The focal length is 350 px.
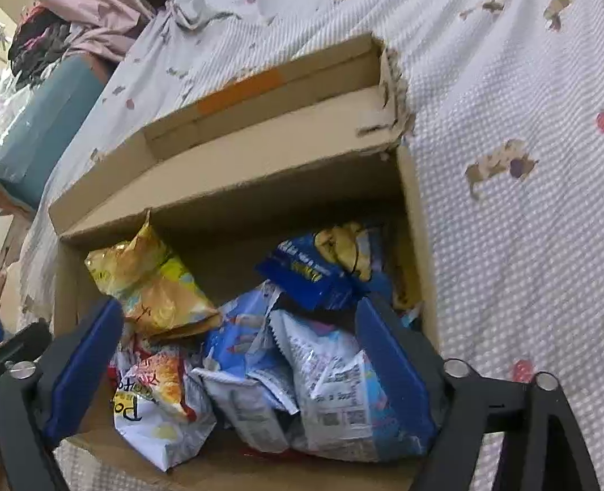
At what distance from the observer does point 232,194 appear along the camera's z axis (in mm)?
190

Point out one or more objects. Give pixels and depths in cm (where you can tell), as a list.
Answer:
- yellow bag [151, 282]: 21.9 cm
- box [253, 163]

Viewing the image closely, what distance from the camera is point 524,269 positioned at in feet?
0.731

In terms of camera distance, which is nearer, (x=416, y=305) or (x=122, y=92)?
(x=416, y=305)

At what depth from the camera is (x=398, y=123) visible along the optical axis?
16.0 centimetres

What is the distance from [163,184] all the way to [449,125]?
0.889 feet

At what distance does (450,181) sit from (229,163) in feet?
0.628

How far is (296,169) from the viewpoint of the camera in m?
0.171

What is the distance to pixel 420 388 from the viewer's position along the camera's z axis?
7.2 centimetres

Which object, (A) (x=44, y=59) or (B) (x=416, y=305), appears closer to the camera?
(B) (x=416, y=305)

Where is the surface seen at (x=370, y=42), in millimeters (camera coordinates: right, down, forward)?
(69, -178, 272)

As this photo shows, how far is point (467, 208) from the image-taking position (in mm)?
268

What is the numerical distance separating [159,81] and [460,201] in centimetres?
64.3

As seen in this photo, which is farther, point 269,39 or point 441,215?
point 269,39

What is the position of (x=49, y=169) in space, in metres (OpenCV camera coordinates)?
(-0.435, -0.124, 0.477)

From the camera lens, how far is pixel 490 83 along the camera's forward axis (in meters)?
0.293

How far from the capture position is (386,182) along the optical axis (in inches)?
7.34

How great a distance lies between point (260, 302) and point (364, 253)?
0.235 ft
